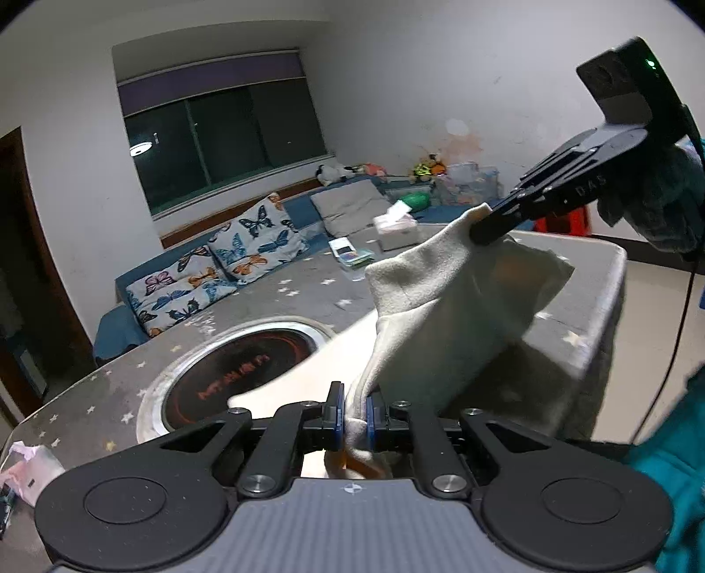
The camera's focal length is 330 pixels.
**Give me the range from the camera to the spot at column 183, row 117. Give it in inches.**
93.2 in.

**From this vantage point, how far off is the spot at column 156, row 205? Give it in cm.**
242.6 cm.

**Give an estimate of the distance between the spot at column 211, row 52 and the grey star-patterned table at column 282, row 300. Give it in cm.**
310.8 cm.

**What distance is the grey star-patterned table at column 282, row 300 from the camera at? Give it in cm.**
60.8 cm.

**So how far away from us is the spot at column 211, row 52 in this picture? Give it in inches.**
84.9 in.

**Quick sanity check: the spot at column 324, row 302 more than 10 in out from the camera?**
Yes.

